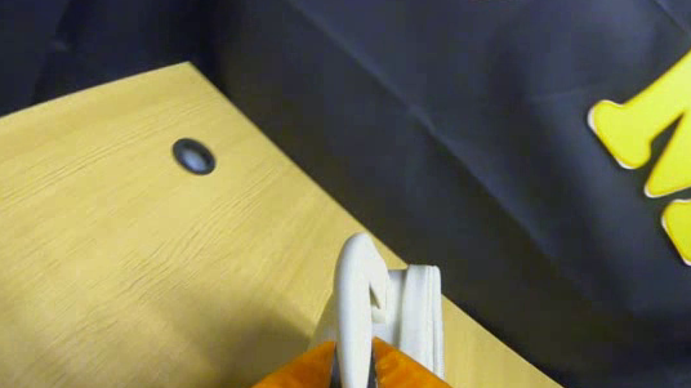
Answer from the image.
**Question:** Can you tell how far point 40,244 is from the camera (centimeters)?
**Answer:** 21.8

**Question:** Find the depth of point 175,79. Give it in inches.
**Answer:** 17.5

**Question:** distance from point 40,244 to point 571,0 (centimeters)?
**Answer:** 53.6

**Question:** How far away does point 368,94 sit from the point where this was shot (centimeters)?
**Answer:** 44.6

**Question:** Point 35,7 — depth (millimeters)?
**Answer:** 362

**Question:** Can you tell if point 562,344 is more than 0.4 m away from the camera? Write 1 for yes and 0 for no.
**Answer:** 1

